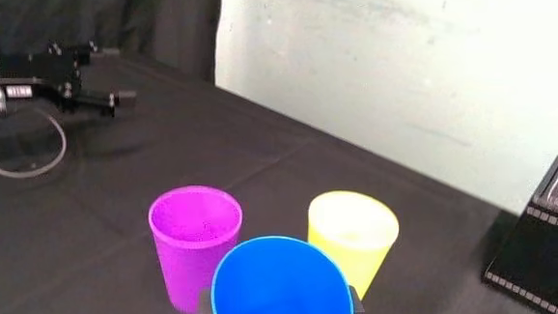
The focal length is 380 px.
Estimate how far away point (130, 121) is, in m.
0.56
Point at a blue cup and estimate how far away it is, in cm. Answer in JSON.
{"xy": [278, 306], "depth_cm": 18.6}
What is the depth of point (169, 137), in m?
0.52
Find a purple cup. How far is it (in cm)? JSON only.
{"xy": [194, 246], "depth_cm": 23.6}
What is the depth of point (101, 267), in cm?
32.0
